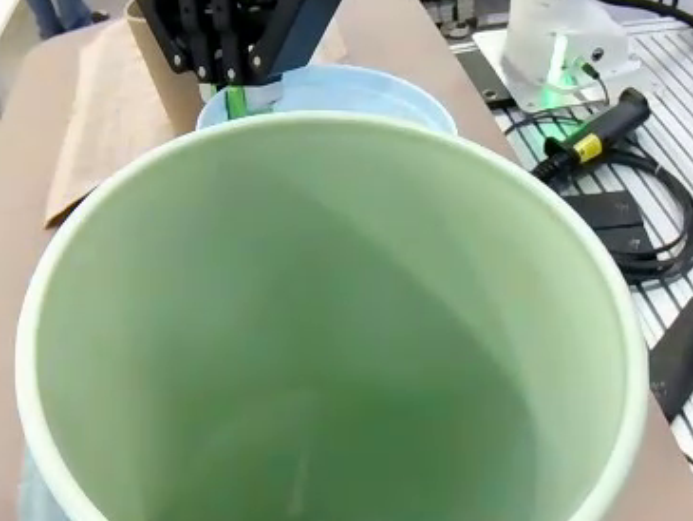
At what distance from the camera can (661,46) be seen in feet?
3.42

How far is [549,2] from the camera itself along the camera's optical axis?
2.903ft

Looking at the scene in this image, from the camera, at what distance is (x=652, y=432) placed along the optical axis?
1.461ft

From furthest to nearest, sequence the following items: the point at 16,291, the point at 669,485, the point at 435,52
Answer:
the point at 435,52, the point at 16,291, the point at 669,485

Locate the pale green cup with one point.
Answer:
[323, 402]

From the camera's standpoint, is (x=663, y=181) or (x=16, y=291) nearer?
(x=16, y=291)

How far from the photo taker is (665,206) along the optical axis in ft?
2.60

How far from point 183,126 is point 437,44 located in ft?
1.10

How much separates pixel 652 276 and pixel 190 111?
527mm

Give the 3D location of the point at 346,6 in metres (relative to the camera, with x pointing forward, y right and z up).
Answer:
(0.931, -0.002, 0.359)

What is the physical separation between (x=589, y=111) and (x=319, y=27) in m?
0.75

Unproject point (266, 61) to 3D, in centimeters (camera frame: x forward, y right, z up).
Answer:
(29.1, -3.5, 8.6)

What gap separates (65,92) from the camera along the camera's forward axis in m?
0.87

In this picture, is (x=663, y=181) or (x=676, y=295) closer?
(x=676, y=295)

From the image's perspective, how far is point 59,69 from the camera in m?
0.93

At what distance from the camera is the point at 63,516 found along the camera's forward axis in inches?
17.14

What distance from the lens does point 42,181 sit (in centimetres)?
73.5

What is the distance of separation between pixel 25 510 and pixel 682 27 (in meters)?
1.22
